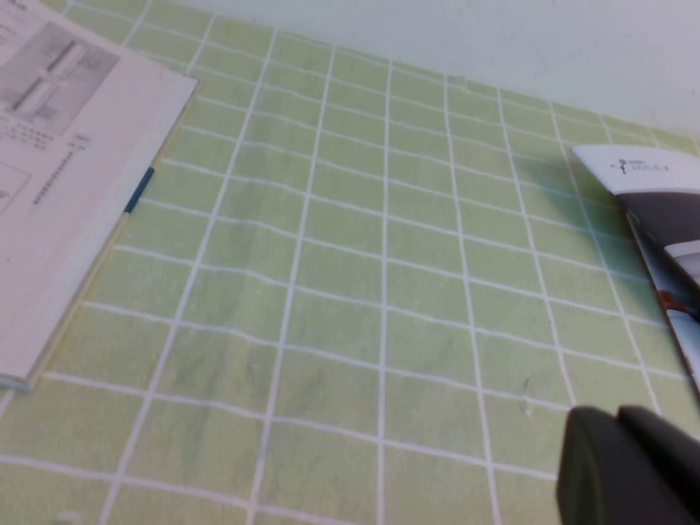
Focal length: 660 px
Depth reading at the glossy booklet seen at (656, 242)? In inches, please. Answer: About 15.9 inches.
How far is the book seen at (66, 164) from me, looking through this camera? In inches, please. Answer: I'd say 13.8 inches.
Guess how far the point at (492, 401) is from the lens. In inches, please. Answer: It's 12.5 inches away.
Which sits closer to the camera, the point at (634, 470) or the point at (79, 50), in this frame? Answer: The point at (634, 470) is closest.
